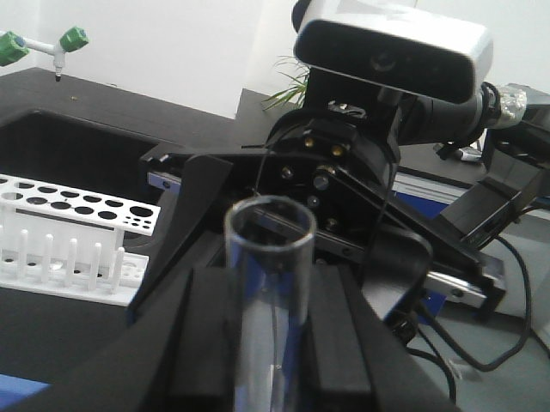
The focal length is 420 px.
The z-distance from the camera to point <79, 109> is 1.182 m.
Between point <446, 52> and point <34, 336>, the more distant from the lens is point <34, 336>.
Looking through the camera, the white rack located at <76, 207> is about 0.535 m away.
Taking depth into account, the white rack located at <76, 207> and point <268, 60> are 1.916 m apart.
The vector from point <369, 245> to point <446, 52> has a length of 0.080 m.
